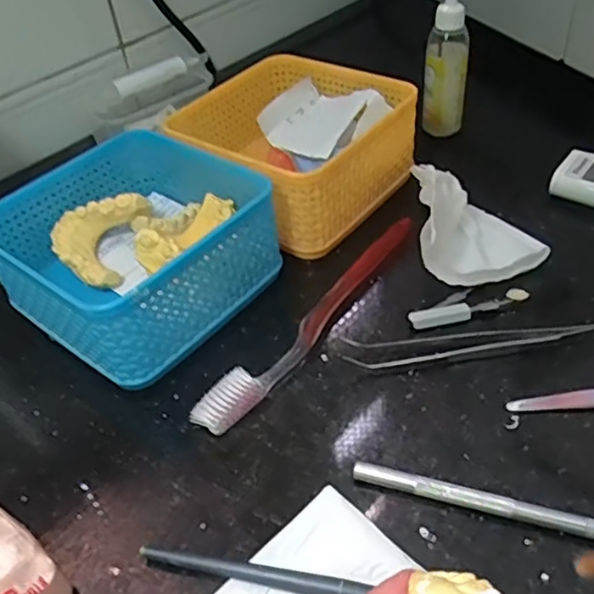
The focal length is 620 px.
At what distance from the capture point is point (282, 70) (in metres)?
0.467

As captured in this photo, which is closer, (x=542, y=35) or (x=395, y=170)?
(x=395, y=170)

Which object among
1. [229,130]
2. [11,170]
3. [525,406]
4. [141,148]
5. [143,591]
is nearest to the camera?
[143,591]

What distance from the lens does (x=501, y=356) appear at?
0.321 metres

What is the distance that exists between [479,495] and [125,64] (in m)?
0.489

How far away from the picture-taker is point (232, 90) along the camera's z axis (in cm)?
45.1

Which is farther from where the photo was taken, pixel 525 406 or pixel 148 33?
pixel 148 33

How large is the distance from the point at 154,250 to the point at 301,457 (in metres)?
0.142

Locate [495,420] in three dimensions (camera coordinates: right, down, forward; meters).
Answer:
(0.095, 0.059, 0.298)

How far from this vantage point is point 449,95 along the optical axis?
0.491 meters

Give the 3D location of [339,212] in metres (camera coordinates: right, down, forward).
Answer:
(0.027, -0.053, 0.388)

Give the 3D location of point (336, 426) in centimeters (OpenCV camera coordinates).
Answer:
(1.9, 6.3, 30.2)

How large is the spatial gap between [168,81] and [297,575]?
0.395 m

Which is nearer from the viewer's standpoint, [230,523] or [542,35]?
[230,523]

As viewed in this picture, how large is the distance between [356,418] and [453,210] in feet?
0.462

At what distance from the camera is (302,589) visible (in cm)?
24.4

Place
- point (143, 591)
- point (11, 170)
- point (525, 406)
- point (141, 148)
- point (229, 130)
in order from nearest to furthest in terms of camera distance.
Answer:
point (143, 591) → point (525, 406) → point (141, 148) → point (229, 130) → point (11, 170)

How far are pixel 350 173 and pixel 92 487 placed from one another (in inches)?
8.91

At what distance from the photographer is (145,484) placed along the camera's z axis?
0.952 feet

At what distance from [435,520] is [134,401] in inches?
6.35

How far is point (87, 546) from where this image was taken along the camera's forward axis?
270 mm

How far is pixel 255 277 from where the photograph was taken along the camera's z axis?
14.36 inches

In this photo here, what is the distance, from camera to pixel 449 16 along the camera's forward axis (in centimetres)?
45.7
